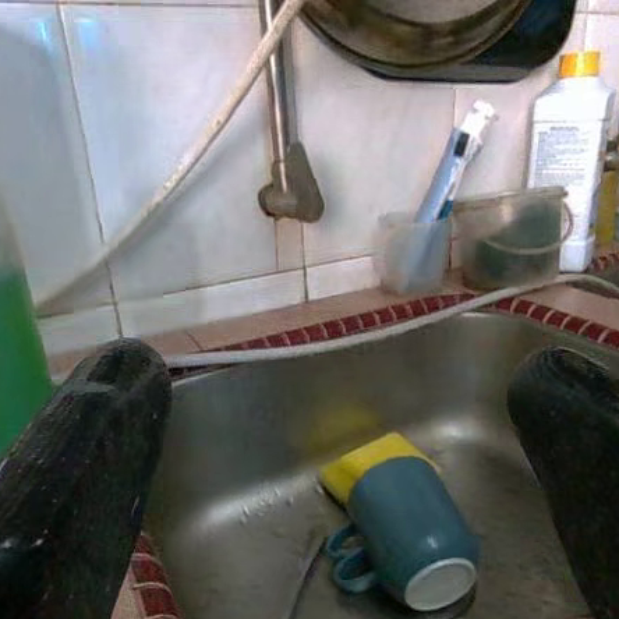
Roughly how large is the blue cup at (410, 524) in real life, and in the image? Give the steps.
Physical size ≈ 10.8 cm
Endpoints: (391, 596), (427, 461)
Size in pixels = √((427 - 391)² + (596 - 461)²) = 140 px
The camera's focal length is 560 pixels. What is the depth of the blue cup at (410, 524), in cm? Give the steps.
Distance = focal length · physical size / size in pixels = 560 · 10.8 / 140 = 43.2 cm
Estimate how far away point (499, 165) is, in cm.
65.9
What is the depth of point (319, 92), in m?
0.53
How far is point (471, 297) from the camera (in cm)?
57.7
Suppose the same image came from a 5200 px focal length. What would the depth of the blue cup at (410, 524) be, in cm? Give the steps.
Distance = focal length · physical size / size in pixels = 5200 · 10.8 / 140 = 401.1 cm
